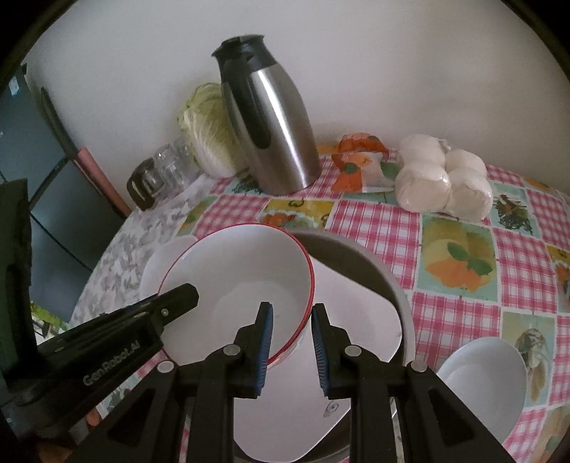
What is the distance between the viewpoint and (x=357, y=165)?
0.966 ft

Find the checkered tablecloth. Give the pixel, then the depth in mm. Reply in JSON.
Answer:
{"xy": [462, 256], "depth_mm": 210}

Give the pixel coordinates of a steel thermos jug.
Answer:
[271,124]

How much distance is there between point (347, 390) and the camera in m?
0.066

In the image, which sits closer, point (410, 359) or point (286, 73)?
point (410, 359)

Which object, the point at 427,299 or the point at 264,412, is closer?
the point at 264,412

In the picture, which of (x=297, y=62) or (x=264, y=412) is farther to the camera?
(x=297, y=62)

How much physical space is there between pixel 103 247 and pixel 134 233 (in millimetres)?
1014

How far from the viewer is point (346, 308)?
0.176 m

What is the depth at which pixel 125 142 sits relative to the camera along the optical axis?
2.296 feet

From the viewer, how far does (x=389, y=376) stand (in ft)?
0.217

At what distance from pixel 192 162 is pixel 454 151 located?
0.545 m

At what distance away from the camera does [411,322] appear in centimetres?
14.2

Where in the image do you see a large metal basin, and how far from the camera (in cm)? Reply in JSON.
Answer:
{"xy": [359, 256], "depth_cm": 19.2}

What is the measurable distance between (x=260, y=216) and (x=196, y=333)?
238 millimetres

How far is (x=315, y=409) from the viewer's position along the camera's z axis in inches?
5.39

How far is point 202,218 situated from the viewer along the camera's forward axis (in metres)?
0.398

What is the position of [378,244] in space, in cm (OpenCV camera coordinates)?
(11.2, -0.9, 25.9)

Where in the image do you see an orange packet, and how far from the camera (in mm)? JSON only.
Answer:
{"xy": [356, 163], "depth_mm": 297}

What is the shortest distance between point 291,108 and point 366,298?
0.894 ft

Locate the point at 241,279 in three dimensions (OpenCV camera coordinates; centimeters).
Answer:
(-4.0, 2.4, 18.1)

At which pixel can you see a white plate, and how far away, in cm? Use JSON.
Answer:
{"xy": [356, 314], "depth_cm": 16.9}
